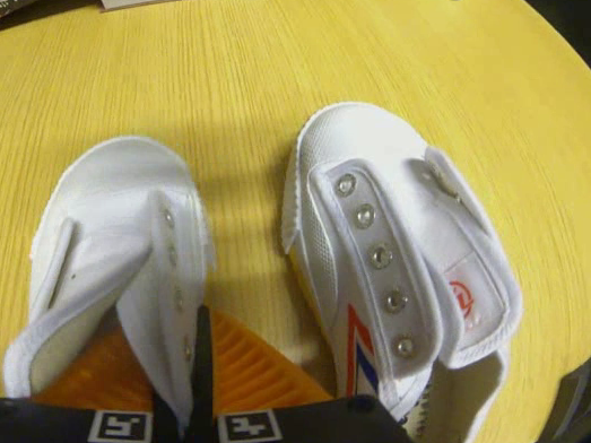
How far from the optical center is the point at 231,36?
0.840ft

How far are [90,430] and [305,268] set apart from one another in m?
0.118

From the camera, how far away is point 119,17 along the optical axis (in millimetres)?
261

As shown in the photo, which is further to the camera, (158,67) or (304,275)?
(158,67)

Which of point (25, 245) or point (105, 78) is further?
point (105, 78)

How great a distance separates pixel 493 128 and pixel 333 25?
161 mm

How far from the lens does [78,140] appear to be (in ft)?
0.678

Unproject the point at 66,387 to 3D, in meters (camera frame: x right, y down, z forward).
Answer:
(-0.058, 0.056, 0.079)

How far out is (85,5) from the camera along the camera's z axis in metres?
0.269

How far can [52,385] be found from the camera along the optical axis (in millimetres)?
78

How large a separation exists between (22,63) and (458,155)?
0.365m

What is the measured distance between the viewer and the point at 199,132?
21.7 centimetres

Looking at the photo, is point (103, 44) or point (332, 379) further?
point (103, 44)

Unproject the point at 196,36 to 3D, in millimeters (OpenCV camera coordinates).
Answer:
(-72, -169, 253)

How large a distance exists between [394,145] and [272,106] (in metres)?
0.096

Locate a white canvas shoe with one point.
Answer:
[120, 257]

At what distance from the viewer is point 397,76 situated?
25.2 cm

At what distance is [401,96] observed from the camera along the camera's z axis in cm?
24.3
